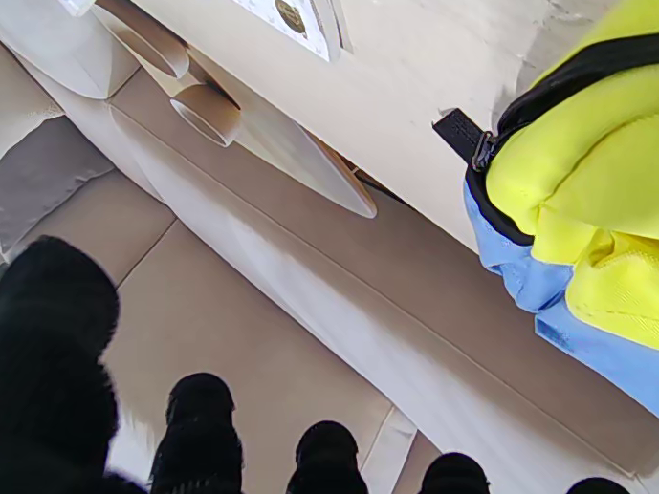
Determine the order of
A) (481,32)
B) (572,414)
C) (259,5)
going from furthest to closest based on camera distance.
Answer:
(572,414) > (259,5) > (481,32)

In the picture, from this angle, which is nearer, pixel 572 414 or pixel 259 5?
pixel 259 5

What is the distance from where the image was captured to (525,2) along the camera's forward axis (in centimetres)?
19.3

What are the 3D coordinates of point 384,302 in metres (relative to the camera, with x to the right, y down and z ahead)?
(0.059, 0.059, 0.557)

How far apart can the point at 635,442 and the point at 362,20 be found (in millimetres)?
434

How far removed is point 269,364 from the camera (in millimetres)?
597

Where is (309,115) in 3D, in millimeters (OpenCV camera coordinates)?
(-20, -131, 516)

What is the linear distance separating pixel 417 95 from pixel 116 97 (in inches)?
24.28

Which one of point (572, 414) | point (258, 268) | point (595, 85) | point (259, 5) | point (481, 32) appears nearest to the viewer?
point (595, 85)

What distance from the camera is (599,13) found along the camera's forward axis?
17.3cm

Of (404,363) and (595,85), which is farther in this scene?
(404,363)

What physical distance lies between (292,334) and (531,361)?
0.866 ft

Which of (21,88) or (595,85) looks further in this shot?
(21,88)

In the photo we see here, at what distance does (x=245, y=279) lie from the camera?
2.170 ft

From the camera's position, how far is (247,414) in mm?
576

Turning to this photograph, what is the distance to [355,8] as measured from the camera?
0.284 metres

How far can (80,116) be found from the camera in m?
0.805

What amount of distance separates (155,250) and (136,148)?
0.534 feet

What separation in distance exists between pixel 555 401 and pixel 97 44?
81.2 centimetres

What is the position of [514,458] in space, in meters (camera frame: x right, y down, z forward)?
(0.172, 0.197, 0.482)

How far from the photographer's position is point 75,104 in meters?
0.807

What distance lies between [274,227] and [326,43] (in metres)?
0.337

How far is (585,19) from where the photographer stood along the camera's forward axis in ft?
0.588
